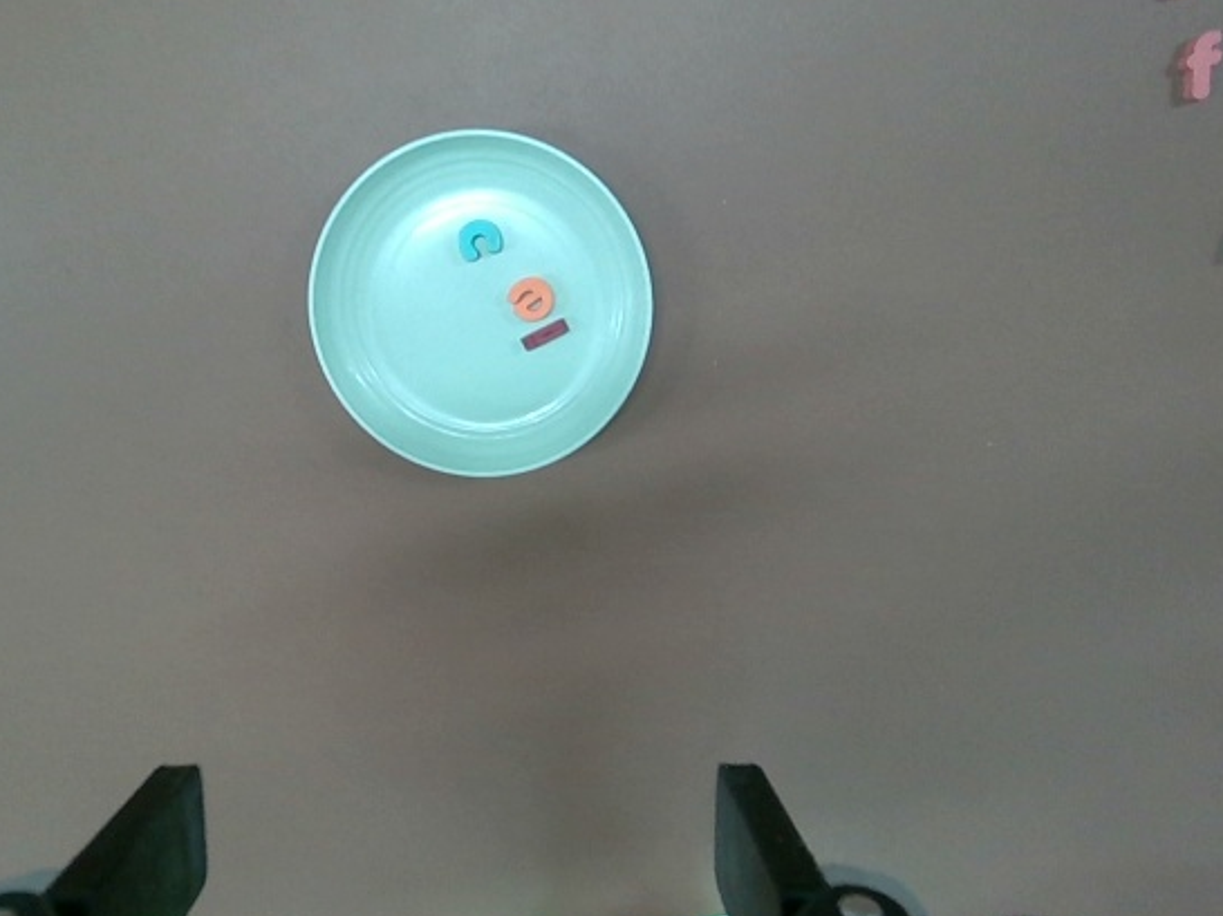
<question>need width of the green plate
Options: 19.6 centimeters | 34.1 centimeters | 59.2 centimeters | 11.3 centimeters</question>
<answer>19.6 centimeters</answer>
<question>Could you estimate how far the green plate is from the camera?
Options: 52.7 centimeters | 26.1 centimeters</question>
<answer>52.7 centimeters</answer>
